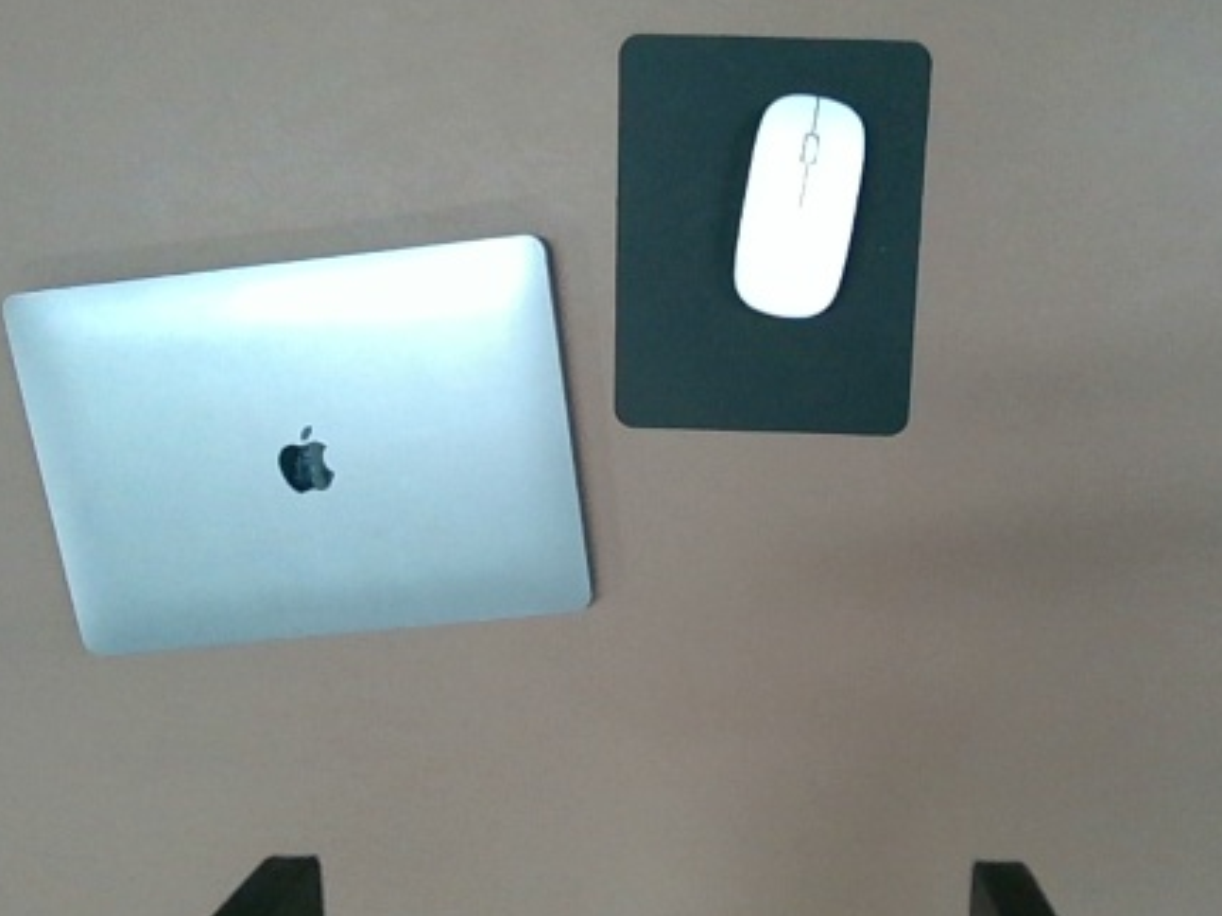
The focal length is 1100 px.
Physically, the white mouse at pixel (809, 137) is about 0.11 m in length.
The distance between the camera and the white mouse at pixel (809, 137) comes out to 0.57 m.
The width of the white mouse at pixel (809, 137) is 0.05 m.
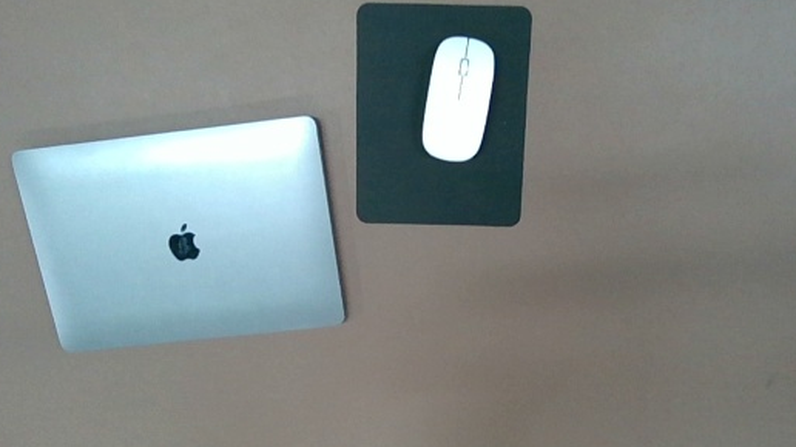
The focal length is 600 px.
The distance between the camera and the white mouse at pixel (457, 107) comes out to 0.56 m.
